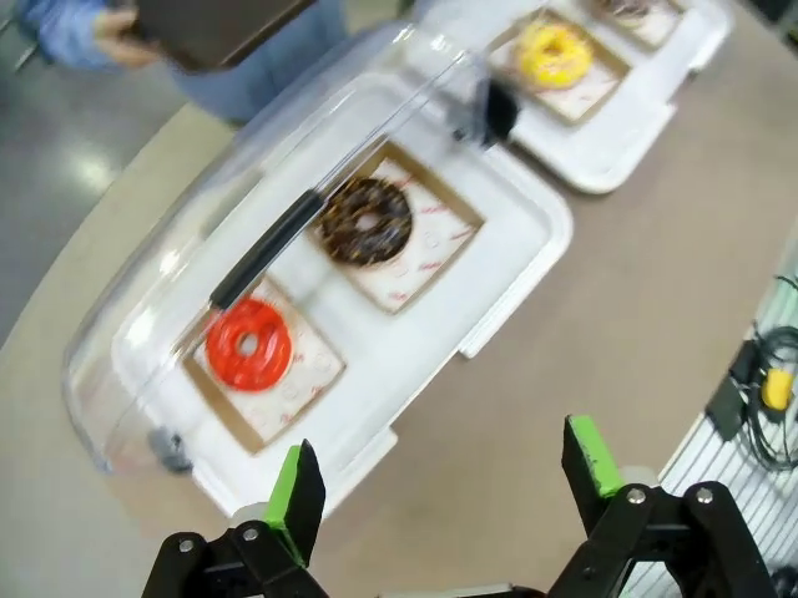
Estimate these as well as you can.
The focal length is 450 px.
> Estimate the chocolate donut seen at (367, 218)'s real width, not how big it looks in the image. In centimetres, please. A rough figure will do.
approximately 9 cm
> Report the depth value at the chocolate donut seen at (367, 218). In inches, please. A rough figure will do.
approximately 17 in
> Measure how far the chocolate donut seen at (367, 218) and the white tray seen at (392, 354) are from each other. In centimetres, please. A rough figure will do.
approximately 13 cm
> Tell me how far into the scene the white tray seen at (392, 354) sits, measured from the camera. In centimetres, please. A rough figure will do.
approximately 43 cm
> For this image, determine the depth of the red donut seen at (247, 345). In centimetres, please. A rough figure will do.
approximately 42 cm
